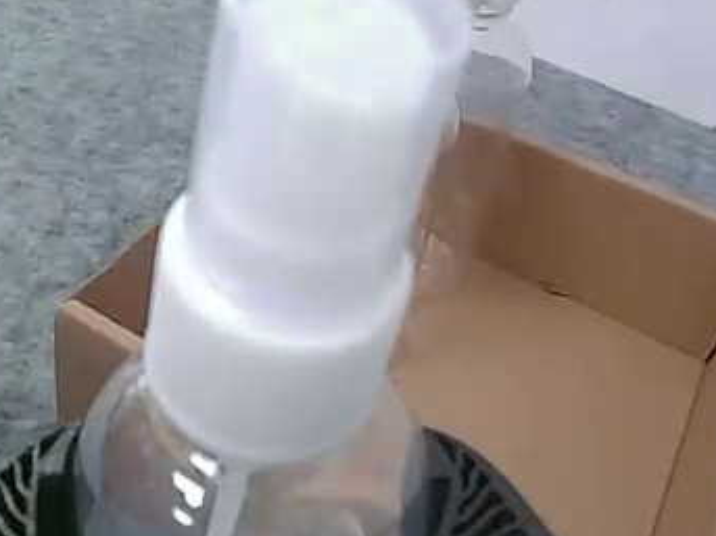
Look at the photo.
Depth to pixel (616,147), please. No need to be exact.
0.41 m.
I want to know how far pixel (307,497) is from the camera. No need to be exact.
Somewhere near 0.10 m.
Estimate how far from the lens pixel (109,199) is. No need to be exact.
0.33 m or so.
